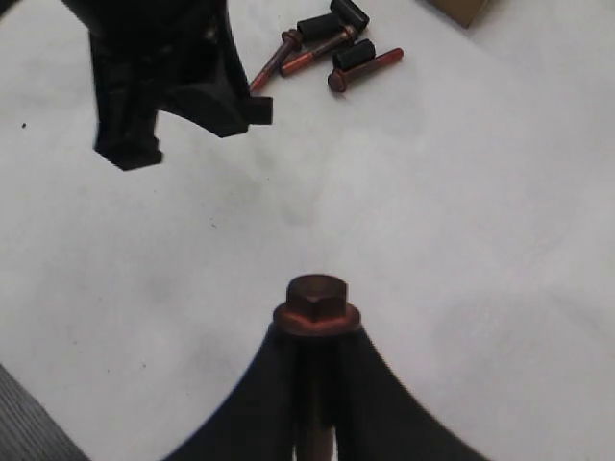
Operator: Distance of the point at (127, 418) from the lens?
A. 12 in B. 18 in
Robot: A.
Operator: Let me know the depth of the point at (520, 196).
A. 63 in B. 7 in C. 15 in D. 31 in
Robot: C.
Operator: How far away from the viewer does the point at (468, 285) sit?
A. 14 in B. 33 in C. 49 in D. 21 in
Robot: A.
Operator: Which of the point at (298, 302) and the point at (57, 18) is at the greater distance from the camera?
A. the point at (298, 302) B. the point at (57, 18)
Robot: B.
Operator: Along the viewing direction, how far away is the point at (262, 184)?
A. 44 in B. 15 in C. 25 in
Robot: B.
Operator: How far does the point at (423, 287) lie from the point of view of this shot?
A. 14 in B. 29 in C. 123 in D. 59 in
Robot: A.
